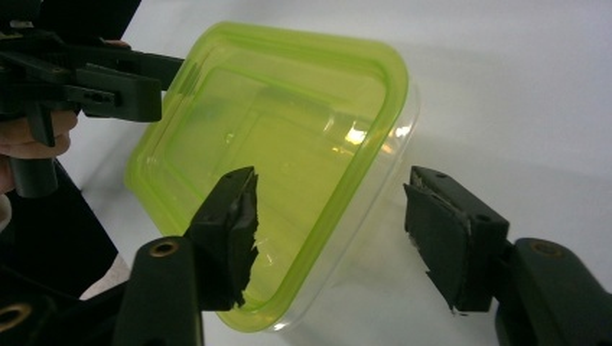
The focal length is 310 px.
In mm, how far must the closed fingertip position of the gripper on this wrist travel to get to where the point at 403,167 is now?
49

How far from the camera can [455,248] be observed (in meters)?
0.072

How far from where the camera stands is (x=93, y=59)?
0.680 ft

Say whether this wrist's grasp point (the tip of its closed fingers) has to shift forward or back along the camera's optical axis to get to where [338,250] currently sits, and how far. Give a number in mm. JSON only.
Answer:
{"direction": "forward", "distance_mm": 39}

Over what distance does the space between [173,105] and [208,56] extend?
0.122ft

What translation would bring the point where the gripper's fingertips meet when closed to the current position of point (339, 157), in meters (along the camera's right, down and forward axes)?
(0.009, -0.014, 0.054)

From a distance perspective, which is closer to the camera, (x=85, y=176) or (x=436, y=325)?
(x=436, y=325)

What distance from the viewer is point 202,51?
18.7 centimetres

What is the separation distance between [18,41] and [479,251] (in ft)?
0.823

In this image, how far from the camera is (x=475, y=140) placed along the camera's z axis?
5.09 inches

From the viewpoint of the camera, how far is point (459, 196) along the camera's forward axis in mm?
78

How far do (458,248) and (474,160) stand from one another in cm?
6.9

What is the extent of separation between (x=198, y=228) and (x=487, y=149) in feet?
0.373

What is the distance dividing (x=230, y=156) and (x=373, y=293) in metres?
0.130

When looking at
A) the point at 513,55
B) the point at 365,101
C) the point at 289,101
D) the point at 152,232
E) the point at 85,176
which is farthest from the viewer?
the point at 85,176

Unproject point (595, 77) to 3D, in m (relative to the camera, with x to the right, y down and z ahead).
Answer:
(0.104, -0.034, 0.112)

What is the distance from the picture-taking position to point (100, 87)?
0.157m

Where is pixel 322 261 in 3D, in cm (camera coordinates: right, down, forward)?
(0.8, 4.4, 15.4)

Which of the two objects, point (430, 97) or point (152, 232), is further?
point (152, 232)

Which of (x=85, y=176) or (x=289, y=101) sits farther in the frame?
(x=85, y=176)

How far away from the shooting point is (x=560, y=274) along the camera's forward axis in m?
0.057

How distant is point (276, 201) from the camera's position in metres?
0.183

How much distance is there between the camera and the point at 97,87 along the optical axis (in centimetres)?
15.7

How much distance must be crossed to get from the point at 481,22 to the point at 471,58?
1.9 cm

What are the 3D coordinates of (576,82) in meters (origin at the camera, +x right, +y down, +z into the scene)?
(0.100, -0.033, 0.115)

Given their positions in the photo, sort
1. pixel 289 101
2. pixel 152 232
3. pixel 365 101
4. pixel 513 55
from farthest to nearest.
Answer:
1. pixel 152 232
2. pixel 289 101
3. pixel 365 101
4. pixel 513 55

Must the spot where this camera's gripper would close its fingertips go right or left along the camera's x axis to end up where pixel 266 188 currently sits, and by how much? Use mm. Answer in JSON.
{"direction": "left", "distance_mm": 33}
